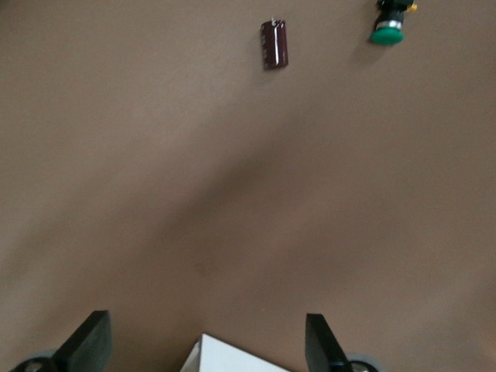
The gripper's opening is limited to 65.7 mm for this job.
Tell me the end-effector-frame translation to the green button at pixel (391,18).
right 20.5 cm, then up 24.9 cm, then forward 26.3 cm
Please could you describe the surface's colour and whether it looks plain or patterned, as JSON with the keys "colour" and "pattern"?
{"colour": "brown", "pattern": "plain"}
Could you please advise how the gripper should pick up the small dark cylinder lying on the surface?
Grip gently across its sides
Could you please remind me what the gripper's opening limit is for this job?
The gripper's opening limit for this job is 65.7 mm.
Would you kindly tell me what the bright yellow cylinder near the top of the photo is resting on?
The cylinder is actually dark maroon rather than yellow, and it's resting on a plain brown surface.
